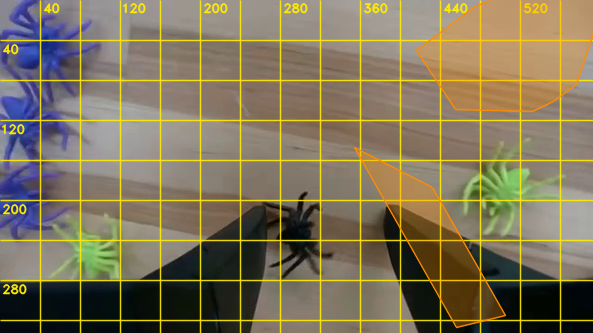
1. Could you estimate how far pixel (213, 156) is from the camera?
about 4.3in
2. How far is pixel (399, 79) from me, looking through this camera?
about 4.1in
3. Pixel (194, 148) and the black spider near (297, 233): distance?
about 1.9in
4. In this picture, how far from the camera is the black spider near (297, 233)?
about 4.4in
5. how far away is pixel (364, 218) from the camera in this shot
about 4.4in
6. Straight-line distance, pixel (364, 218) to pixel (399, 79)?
about 2.0in
